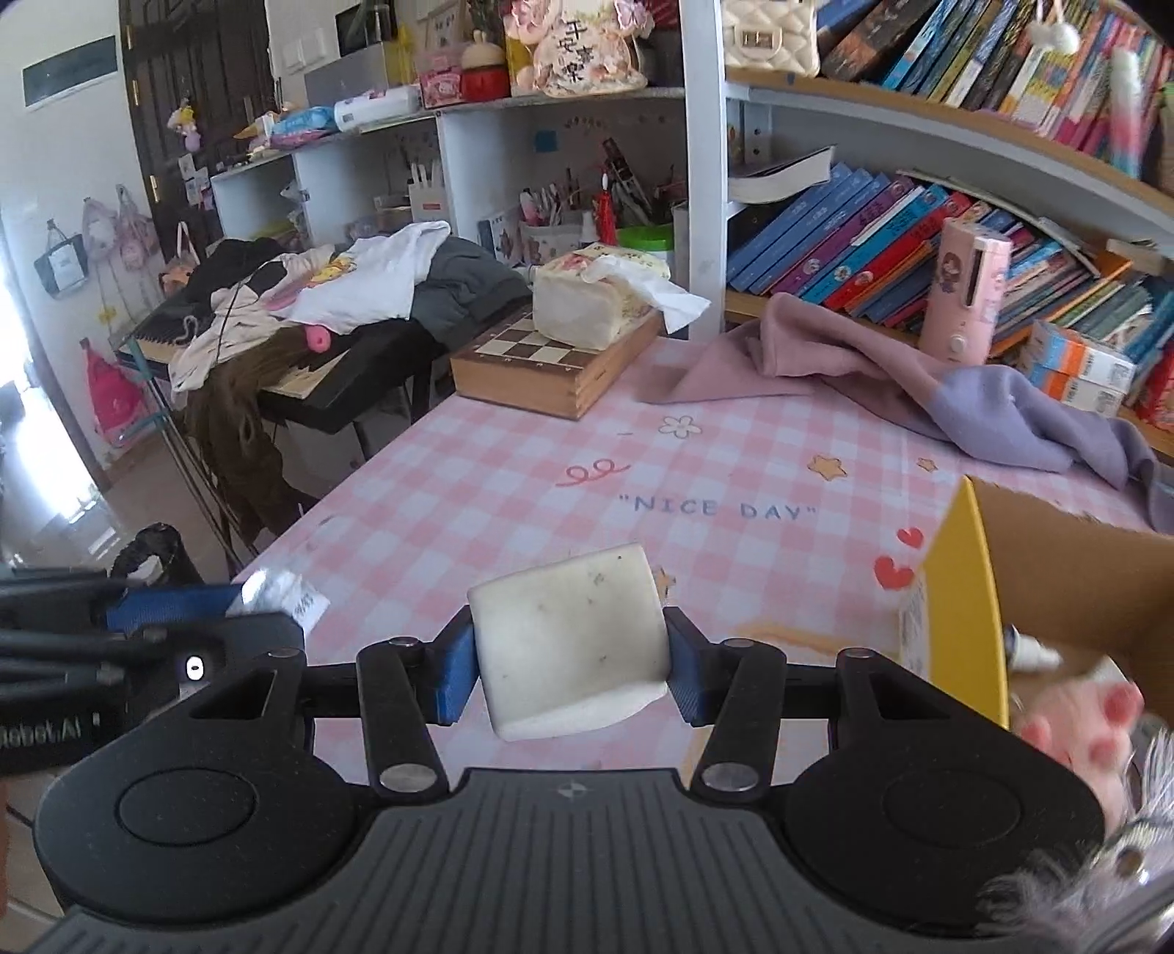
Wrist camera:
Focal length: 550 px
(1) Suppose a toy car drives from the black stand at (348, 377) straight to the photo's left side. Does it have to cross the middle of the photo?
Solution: no
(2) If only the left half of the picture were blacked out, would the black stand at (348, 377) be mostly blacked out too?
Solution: yes
